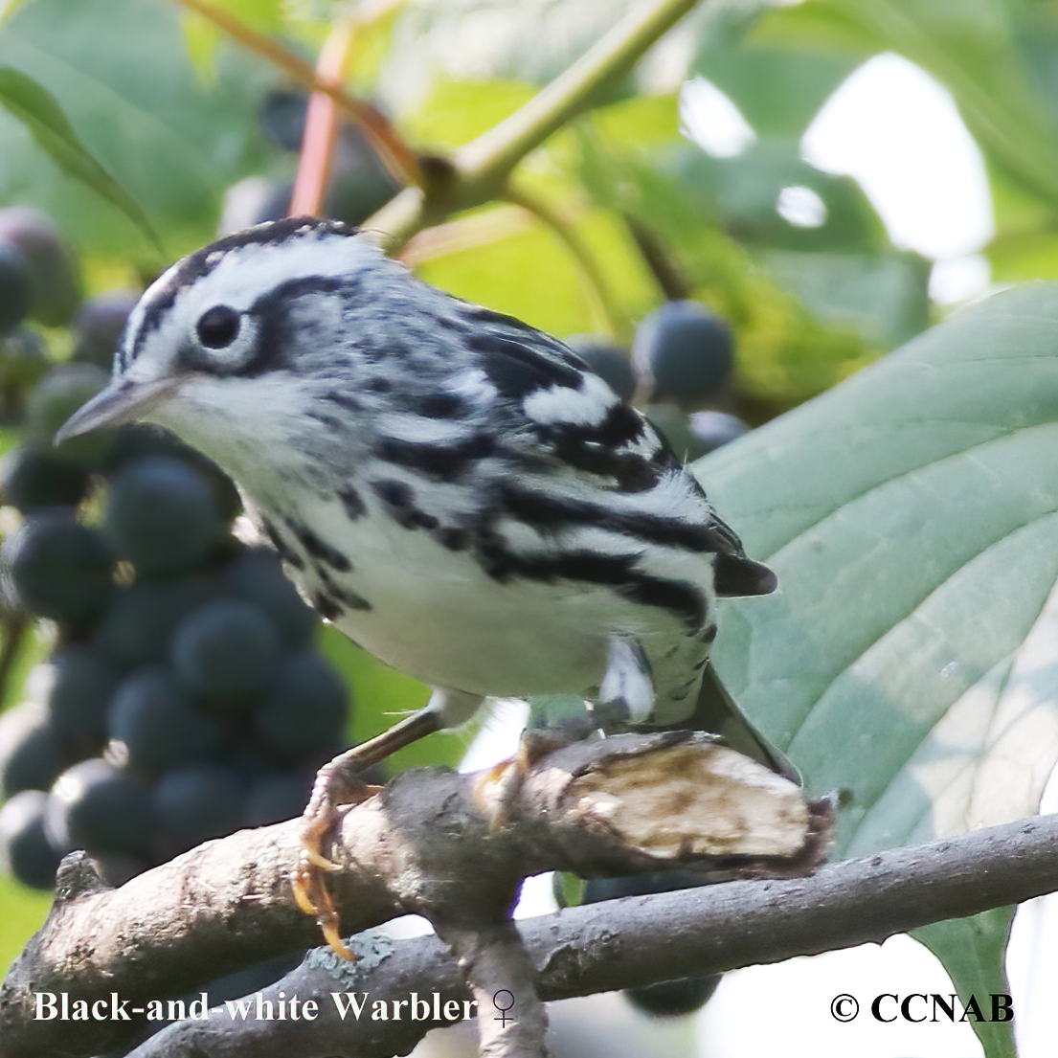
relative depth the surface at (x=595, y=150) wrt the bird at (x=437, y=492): 90 mm.
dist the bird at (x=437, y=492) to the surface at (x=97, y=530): 73 mm.
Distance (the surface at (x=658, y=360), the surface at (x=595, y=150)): 32 mm.
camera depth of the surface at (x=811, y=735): 217 mm.
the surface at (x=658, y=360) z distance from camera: 288 mm.
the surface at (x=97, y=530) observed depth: 272 mm.
